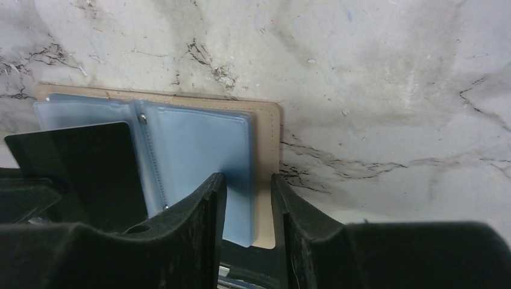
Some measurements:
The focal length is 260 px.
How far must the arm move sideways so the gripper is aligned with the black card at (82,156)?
Left: 9.0 centimetres.
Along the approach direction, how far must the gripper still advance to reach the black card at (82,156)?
About 0.5 centimetres.
